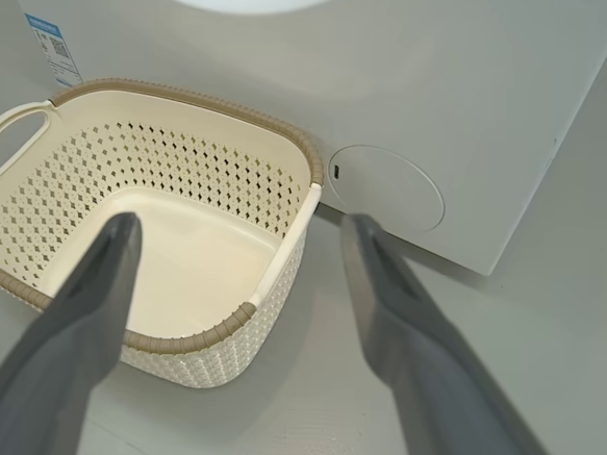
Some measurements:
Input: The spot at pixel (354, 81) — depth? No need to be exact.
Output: 42 cm.
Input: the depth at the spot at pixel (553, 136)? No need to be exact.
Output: Looks like 38 cm.
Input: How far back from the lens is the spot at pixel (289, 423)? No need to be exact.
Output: Looks like 45 cm.
